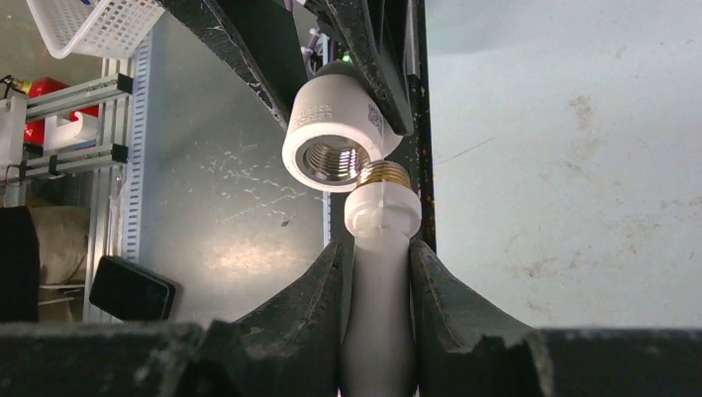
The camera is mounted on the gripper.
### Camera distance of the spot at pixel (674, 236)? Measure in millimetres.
The camera is 377 mm from the spot at pixel (674, 236).

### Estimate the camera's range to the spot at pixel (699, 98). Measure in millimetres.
Its depth is about 382 mm.

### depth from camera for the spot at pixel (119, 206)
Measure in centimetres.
72.6 cm or so.

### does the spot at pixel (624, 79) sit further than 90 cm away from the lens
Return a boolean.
false

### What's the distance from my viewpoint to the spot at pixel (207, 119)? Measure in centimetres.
66.3 cm.

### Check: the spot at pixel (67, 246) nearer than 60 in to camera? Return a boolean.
true

